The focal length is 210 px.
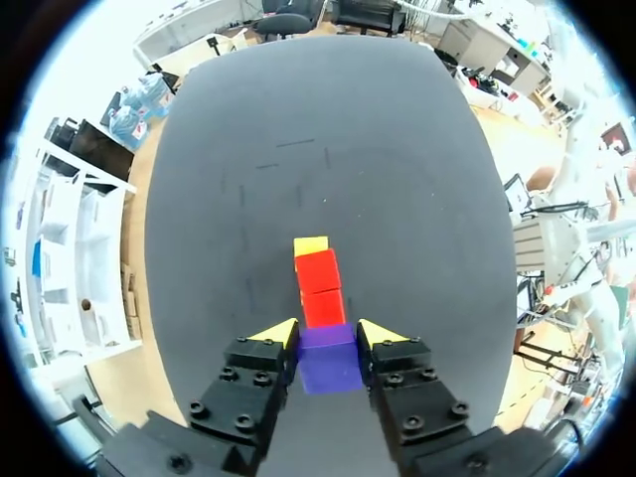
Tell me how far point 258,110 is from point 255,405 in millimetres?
397

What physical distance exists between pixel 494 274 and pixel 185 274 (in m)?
0.510

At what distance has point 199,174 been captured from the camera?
11.37 inches

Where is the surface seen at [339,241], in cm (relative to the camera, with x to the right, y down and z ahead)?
(1.6, -0.1, 27.8)

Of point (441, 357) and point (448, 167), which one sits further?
point (448, 167)

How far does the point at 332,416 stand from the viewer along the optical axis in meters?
0.246

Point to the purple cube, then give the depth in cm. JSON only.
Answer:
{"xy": [329, 357], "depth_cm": 9.1}

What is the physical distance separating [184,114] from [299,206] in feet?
1.153

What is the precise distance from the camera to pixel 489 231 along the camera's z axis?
28.3 centimetres

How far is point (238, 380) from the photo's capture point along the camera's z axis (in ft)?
0.182

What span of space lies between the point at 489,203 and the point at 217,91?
585mm

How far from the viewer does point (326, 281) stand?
0.507 feet

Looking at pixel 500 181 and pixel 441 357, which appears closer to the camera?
pixel 441 357

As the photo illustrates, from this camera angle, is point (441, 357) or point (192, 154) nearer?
point (441, 357)

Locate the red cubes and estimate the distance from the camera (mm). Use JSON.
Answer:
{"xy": [319, 289], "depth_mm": 154}

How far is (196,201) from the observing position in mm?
283

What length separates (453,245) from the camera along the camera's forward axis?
279mm

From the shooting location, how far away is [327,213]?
0.282 meters

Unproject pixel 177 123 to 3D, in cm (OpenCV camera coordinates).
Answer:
(-31.8, -25.3, 30.4)
